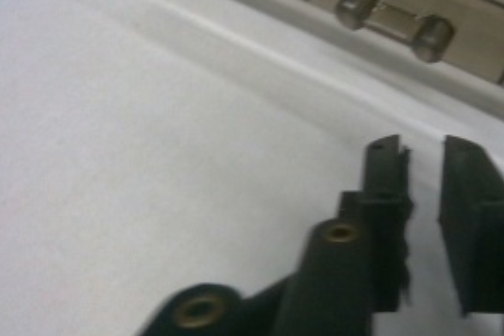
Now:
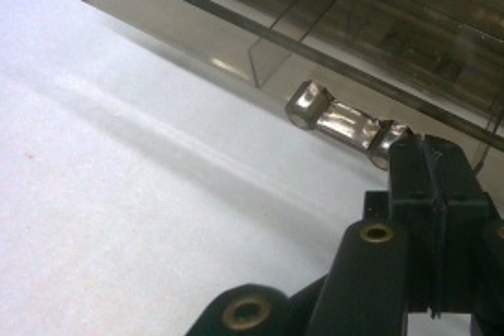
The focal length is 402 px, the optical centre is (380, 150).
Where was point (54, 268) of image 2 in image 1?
[165, 108]
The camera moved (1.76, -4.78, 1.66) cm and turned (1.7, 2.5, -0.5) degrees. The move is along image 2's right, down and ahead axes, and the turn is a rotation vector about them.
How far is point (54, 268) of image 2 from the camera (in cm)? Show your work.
In image 1: (165, 108)
Lens distortion: small
Corrected for the turn = (165, 108) rotated by (-1.7, -2.5, 0.5) degrees = (143, 117)
Parallax in y = 117 - 268 = -151 px
Pixels from centre = 117 - 150 = -33 px
Depth = (focal length × move down - pixels from centre × move ahead) / parallax = (402 × (-4.78) - (-33) × 1.66) / (-151) = (-1921.56 - (-54.78)) / (-151) = -1866.78 / (-151) = 12.4 cm
